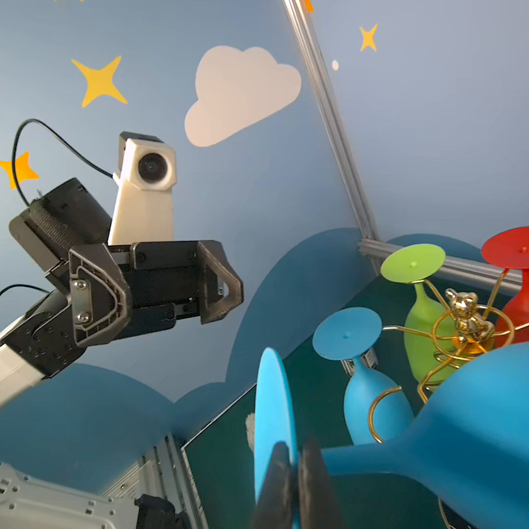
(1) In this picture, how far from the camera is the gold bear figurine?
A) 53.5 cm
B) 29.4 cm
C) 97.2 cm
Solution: B) 29.4 cm
